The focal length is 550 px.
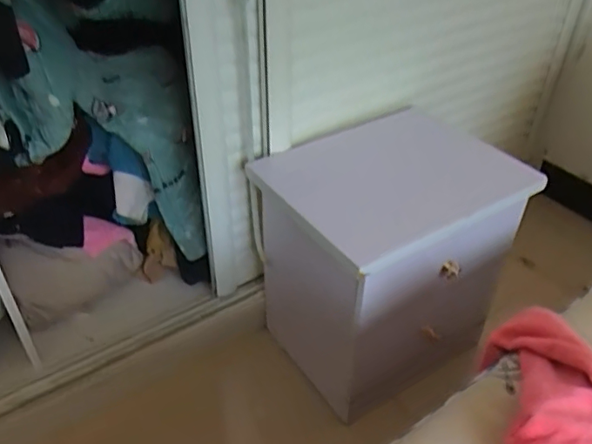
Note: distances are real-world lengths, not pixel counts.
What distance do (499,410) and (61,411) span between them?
760 millimetres

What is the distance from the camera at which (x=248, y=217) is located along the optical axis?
1.098 metres

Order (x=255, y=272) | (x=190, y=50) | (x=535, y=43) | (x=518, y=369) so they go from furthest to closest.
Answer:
(x=535, y=43)
(x=255, y=272)
(x=190, y=50)
(x=518, y=369)

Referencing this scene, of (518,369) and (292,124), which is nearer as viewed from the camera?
(518,369)

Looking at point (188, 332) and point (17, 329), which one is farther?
point (188, 332)

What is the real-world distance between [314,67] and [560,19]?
29.69 inches

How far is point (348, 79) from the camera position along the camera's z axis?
42.96 inches

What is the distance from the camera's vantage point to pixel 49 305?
1121 millimetres

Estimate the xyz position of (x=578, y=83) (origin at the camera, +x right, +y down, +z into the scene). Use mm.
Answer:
(791, -389, 1536)

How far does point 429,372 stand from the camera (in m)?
1.150

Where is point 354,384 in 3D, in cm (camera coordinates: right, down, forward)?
(11.1, 30.7, 103.5)

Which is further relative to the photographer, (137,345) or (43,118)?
(137,345)

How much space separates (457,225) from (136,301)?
666 mm

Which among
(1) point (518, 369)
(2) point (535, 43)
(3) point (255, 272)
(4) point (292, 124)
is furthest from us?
(2) point (535, 43)

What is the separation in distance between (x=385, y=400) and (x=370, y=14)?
0.767m

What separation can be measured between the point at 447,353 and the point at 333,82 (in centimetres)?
60.3

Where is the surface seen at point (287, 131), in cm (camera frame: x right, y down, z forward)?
(-1.6, -17.8, 107.1)

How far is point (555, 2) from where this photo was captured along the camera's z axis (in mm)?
1336

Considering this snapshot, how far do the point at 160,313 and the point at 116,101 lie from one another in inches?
17.12

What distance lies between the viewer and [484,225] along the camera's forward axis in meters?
0.936

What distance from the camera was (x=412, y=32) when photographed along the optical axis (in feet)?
3.646

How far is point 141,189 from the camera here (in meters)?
1.151

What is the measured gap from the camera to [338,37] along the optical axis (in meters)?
1.016
